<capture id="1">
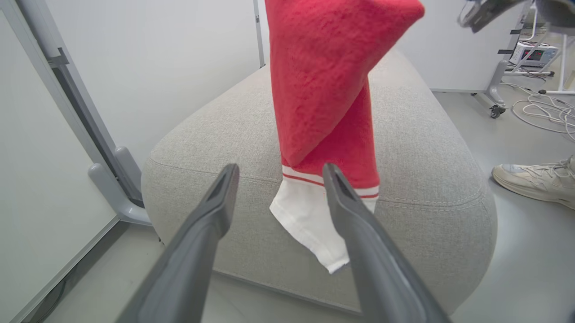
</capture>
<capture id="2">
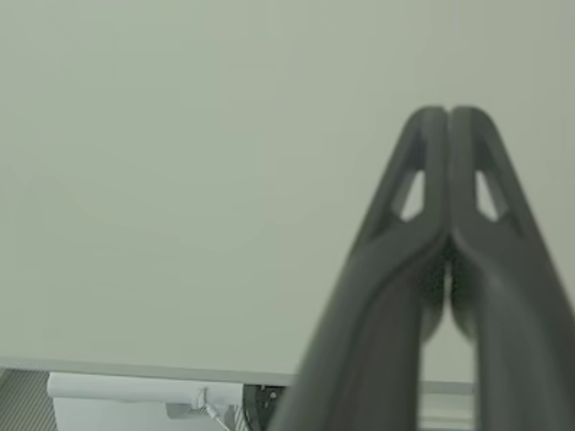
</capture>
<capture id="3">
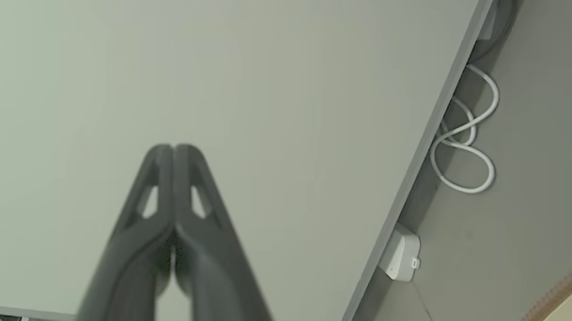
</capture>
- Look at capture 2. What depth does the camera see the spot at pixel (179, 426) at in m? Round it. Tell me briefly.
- About 1.18 metres.
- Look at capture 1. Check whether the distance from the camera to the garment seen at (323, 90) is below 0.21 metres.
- yes
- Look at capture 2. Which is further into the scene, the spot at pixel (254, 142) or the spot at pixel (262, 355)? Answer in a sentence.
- The spot at pixel (262, 355) sits farther back.
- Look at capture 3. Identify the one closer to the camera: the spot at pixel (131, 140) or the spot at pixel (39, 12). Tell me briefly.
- The spot at pixel (39, 12).
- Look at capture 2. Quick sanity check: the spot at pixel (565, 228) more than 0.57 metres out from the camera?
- yes
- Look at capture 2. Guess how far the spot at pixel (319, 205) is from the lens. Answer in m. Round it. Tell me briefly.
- Maybe 0.86 metres.
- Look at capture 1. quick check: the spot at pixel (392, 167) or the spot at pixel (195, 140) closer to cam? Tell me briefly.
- Should be the spot at pixel (392, 167).
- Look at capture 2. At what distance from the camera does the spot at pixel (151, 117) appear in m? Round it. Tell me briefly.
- Roughly 0.84 metres.
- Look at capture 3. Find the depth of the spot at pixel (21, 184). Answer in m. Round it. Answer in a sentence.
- It's 0.72 metres away.
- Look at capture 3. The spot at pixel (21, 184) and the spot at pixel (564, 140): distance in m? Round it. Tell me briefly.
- Straight line: 0.81 metres.
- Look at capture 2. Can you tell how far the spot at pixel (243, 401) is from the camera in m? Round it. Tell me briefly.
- Maybe 1.13 metres.
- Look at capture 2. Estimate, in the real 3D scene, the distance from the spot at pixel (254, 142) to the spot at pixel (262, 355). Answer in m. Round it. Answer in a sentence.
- It's about 0.35 metres.
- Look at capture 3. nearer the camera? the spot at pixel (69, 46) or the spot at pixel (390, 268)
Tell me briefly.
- Looks like the spot at pixel (69, 46).
